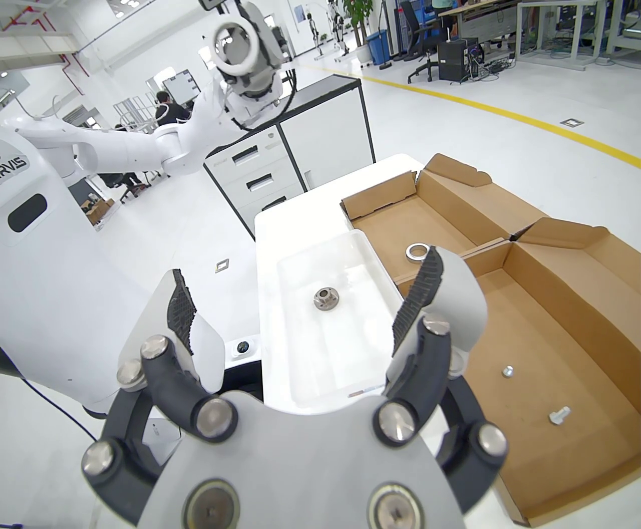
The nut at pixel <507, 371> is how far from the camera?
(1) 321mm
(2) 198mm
(1) 321mm
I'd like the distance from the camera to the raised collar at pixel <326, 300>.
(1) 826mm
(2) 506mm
(2) 506mm
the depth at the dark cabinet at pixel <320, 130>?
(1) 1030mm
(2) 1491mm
(1) 1030mm
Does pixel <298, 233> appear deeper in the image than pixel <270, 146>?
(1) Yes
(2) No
(2) No
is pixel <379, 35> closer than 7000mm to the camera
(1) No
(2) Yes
(2) Yes
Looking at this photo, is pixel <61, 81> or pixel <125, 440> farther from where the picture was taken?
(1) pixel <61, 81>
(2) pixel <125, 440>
(1) pixel <61, 81>
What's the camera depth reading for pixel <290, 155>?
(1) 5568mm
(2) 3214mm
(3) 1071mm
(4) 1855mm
(3) 1071mm
